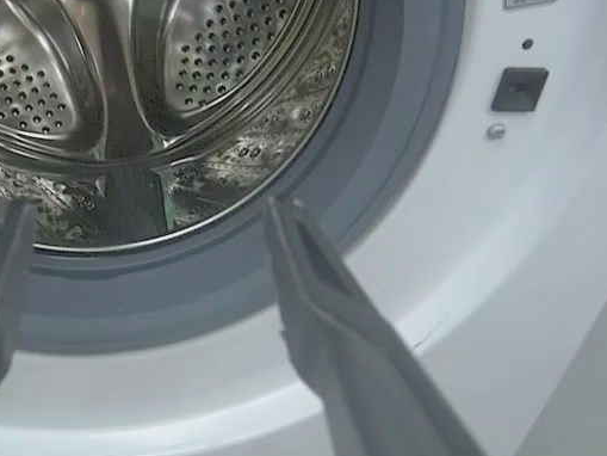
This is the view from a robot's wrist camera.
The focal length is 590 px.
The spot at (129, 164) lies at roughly 26.7 in from the camera.
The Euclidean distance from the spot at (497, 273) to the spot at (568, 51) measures 4.9 in.
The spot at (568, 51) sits 12.0 in from the camera.
